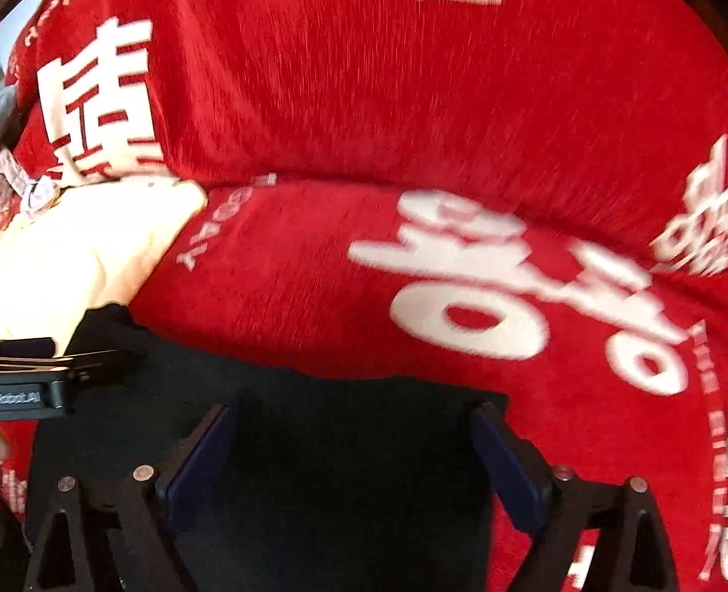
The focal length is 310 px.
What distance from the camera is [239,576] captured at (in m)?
0.078

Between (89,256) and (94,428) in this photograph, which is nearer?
(94,428)

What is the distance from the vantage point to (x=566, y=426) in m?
0.162

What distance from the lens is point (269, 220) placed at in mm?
294

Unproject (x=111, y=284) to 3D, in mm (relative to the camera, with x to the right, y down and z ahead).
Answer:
(-273, -20, 255)

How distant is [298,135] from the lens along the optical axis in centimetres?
28.0

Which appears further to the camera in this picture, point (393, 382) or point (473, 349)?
point (473, 349)

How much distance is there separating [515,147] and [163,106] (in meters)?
0.404

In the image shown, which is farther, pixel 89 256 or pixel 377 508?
pixel 89 256

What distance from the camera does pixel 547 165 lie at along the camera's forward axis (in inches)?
9.02

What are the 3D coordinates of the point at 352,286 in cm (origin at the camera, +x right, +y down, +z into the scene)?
(-0.9, -0.7, 23.6)

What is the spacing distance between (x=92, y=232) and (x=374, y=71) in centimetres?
40.0

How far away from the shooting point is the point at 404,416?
0.388 feet

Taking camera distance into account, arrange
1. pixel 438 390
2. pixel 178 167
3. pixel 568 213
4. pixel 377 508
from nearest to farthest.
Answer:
1. pixel 377 508
2. pixel 438 390
3. pixel 568 213
4. pixel 178 167

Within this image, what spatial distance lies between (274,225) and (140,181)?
0.939 feet

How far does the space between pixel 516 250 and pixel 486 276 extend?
54 mm

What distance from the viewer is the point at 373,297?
0.752 feet

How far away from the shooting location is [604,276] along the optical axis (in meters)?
0.252

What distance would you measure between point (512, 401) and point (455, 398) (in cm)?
8.4

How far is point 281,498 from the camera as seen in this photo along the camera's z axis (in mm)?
101

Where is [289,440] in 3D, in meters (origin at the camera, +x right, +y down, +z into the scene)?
(-0.030, 0.059, 0.115)

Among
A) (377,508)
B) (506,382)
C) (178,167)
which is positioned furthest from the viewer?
(178,167)

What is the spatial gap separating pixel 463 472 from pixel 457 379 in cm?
8.7
